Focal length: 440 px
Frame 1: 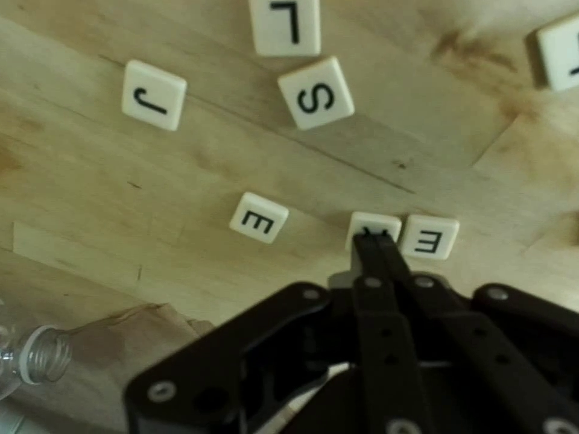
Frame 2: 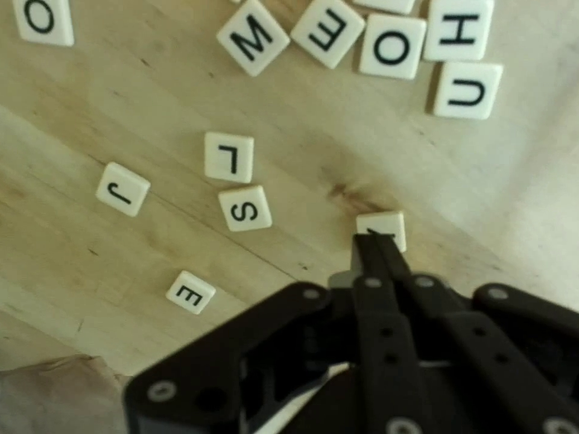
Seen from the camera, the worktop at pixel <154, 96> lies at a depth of 16.9cm.
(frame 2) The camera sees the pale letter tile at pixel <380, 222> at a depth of 18.2cm.
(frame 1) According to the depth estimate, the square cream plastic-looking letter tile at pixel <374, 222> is 16.8cm from the camera.
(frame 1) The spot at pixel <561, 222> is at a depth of 15.9cm.
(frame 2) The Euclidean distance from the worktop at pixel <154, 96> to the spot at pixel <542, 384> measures 15.2cm.
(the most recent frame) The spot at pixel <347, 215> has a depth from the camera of 18.4cm.
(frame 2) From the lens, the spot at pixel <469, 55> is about 14.4cm away.
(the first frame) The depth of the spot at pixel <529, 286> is 18.2cm.
